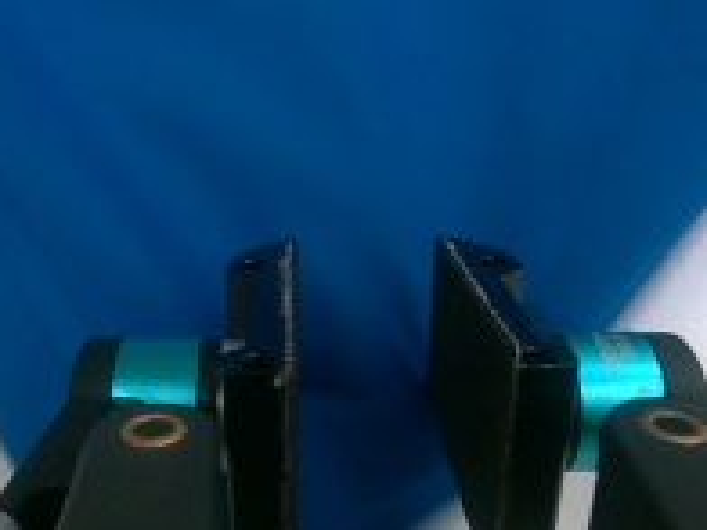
Distance of the spot at (293, 77) from the lens?
a: 9 cm
b: 6 cm
c: 4 cm
d: 14 cm
d

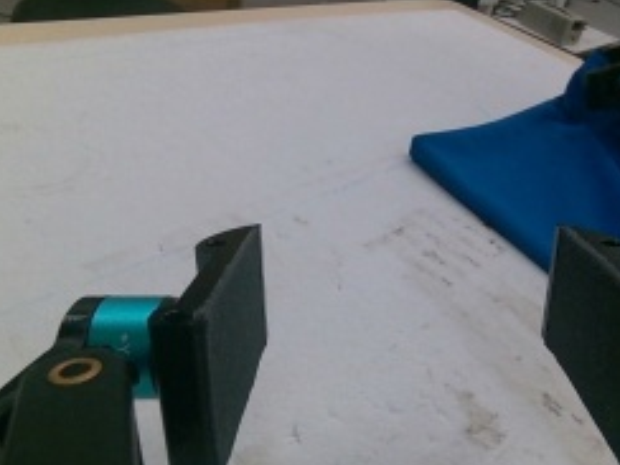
Distance of the spot at (110, 166) from the lens?
a: 40 cm
b: 26 cm
b

